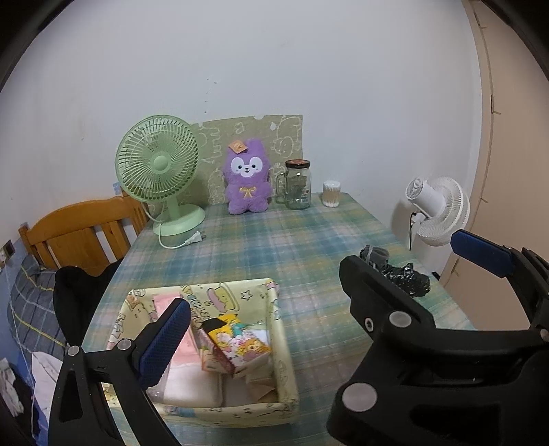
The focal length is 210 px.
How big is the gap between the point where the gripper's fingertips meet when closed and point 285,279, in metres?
0.26

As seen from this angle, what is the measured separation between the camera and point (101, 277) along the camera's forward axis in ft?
2.22

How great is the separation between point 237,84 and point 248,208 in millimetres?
395

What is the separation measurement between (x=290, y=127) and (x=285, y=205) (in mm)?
256

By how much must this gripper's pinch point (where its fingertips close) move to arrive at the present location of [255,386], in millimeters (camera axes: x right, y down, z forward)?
(-24, 130, 65)

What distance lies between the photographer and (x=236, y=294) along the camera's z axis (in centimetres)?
24.5

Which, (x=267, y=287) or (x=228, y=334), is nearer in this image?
(x=228, y=334)

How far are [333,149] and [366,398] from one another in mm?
740

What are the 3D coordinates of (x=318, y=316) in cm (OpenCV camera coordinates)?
(6.5, 11.8, 31.0)

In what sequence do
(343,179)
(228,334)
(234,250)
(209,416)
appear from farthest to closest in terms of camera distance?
(343,179) → (234,250) → (228,334) → (209,416)

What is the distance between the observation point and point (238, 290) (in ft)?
0.80

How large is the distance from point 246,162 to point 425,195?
0.62 metres

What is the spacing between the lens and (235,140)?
23.59 inches

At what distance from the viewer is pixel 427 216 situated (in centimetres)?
66.7

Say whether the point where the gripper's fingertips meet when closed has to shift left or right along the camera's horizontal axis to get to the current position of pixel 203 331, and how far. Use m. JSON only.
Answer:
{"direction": "left", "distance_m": 0.082}

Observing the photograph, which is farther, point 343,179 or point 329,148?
point 343,179

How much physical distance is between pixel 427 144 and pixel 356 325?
87.1 centimetres

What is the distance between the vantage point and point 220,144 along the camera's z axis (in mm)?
598

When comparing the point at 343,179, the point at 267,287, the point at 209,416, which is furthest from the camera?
the point at 343,179

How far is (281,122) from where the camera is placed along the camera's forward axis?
1.945ft

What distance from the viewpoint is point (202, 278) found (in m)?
0.39

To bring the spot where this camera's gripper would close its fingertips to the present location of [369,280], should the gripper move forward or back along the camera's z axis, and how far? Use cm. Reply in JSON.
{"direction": "back", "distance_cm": 5.9}

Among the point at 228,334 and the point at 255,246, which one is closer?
the point at 228,334

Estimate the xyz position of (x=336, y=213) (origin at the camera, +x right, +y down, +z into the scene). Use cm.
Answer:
(17.3, -7.8, 59.9)

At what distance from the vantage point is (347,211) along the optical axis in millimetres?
609

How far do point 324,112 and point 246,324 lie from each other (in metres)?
0.65

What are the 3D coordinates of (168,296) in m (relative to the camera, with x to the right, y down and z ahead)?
(-0.135, 0.069, 0.231)
